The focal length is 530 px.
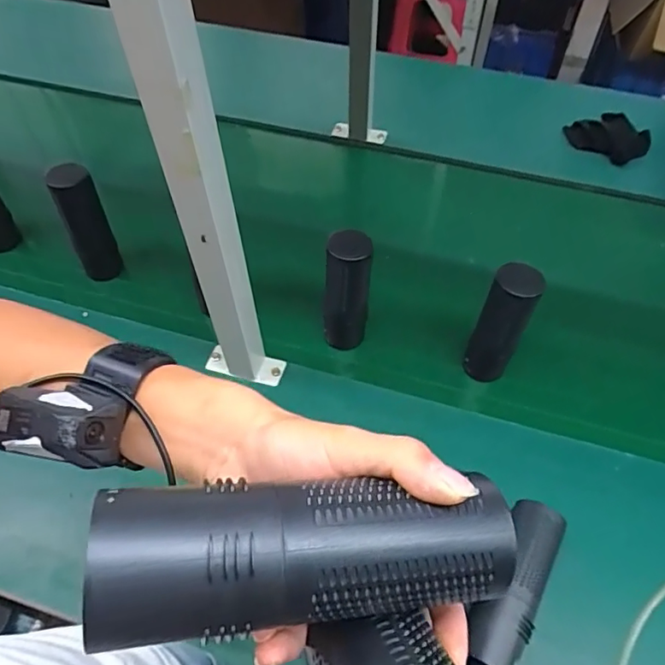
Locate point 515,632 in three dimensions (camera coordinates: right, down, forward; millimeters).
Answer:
(166, 270, 464)

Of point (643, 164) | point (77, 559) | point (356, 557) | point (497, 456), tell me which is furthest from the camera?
point (643, 164)

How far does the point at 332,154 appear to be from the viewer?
1.07 metres

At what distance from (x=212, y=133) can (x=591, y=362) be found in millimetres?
769

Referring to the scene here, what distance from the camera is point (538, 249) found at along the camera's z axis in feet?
3.48

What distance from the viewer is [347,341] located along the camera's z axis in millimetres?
714

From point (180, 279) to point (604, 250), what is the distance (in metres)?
0.79

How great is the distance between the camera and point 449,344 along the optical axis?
71.0 centimetres

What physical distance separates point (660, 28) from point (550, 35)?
37.9 centimetres

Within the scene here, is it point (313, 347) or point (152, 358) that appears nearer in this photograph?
point (152, 358)

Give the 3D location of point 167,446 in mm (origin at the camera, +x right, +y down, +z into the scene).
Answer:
(-85, 60, 274)

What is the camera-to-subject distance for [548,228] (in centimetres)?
104.2

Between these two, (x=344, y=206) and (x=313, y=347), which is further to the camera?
(x=344, y=206)

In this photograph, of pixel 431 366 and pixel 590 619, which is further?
pixel 431 366

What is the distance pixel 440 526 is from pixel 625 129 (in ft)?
3.39

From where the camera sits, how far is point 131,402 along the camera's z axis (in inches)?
10.93

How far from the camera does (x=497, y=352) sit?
629 mm

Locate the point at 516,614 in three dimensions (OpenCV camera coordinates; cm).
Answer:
(16.8, 25.7, 46.9)

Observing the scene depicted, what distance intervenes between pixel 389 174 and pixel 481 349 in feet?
1.87

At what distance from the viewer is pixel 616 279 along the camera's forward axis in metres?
1.01

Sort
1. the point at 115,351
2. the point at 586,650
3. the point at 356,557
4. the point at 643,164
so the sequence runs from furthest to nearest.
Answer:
the point at 643,164 > the point at 586,650 > the point at 115,351 > the point at 356,557

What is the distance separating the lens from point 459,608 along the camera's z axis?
23.9cm

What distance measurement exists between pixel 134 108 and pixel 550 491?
3.628 feet
